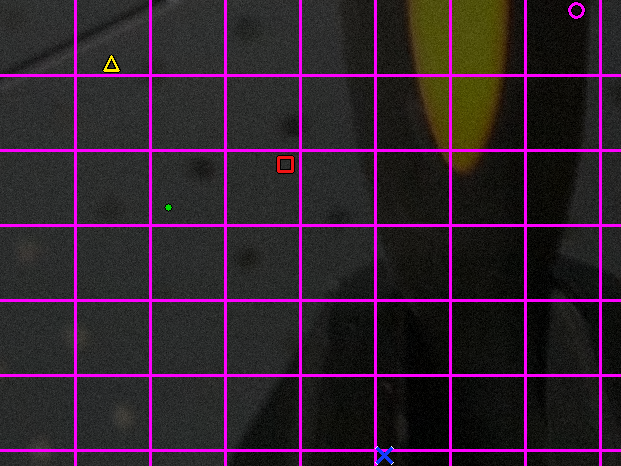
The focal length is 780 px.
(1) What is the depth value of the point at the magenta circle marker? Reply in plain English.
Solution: Relative to the camera, the point at the magenta circle marker sits at a depth of 7.0 cm.
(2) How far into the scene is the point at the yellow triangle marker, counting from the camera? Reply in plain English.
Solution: The point at the yellow triangle marker appears at a camera distance of 19.9 cm.
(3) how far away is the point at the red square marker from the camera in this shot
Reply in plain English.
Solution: In camera coordinates, the point at the red square marker has a depth of 20.1 cm.
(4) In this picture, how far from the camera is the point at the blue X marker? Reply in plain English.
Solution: Looking through the camera, the point at the blue X marker is about 6.5 cm away.
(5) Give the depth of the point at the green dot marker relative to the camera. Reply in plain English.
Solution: The range from the camera to the point at the green dot marker is 20.7 cm.
